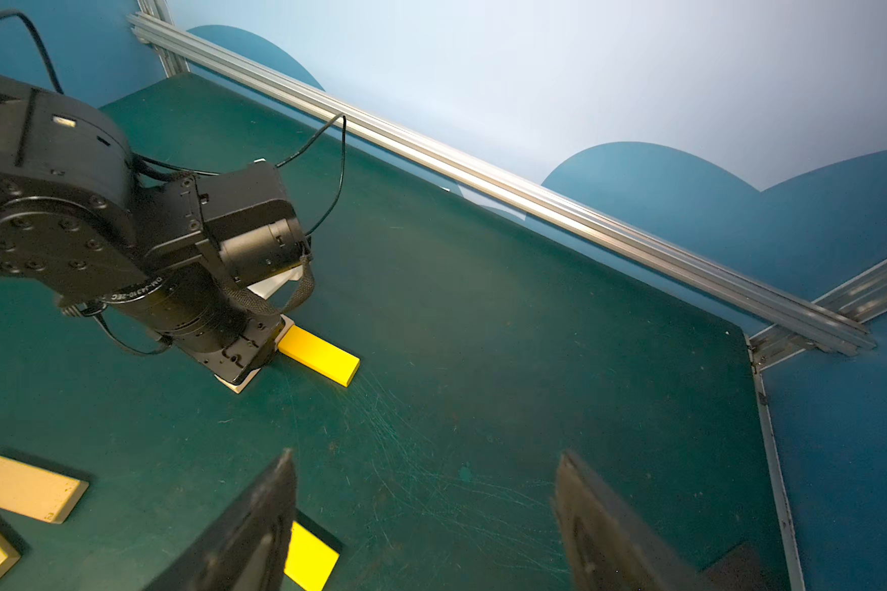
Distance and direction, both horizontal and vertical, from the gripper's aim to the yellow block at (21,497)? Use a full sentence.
Pointing the fingers straight at the yellow block at (21,497) calls for a shift of 33.9 centimetres left and 18.7 centimetres down.
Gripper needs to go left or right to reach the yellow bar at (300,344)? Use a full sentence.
From the hand's current position, the yellow bar at (300,344) is to the left.
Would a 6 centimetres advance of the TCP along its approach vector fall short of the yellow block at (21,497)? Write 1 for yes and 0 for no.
1
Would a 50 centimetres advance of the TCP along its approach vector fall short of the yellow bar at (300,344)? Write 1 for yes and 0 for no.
0
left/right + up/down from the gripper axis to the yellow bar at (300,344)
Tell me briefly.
You'd move 14.4 centimetres left and 14.5 centimetres down.
